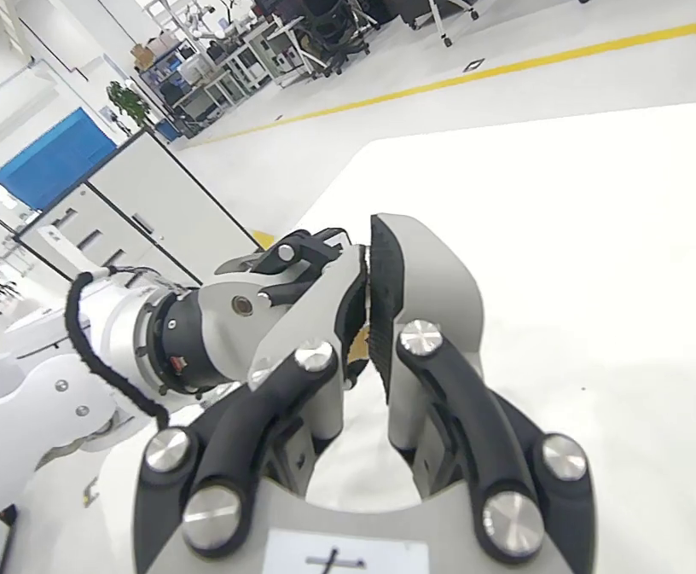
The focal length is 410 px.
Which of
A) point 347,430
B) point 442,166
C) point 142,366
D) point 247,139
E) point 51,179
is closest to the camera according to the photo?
point 142,366

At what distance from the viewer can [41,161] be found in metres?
1.54

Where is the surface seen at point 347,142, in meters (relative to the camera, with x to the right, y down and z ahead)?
(0.003, -1.019, 2.768)

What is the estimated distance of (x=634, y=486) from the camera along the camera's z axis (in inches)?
8.10

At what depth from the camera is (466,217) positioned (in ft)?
1.31

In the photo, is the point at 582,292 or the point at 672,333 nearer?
the point at 672,333

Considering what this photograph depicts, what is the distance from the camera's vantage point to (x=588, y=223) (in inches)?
12.34

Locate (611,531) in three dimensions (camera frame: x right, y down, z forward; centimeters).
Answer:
(12.6, 11.7, 20.0)

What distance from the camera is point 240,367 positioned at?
216mm

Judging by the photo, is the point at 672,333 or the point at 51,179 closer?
the point at 672,333

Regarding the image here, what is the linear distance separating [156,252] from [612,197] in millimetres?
1859

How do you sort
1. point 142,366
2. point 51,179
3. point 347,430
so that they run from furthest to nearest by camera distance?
point 51,179
point 347,430
point 142,366

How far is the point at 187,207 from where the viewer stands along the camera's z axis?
1.88 meters

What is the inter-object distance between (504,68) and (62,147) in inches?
87.34

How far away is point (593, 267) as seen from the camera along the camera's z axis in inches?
11.39

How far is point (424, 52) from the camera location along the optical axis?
309.1 centimetres

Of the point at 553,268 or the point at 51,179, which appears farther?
the point at 51,179

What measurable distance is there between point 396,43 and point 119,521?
14.249 ft

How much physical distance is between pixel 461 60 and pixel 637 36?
3.830ft

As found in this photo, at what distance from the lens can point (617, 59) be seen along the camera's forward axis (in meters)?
1.59

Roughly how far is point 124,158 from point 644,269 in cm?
186.8

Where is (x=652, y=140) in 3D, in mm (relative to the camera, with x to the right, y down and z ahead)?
(255, -122, 322)

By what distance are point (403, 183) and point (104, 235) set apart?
1.58 metres
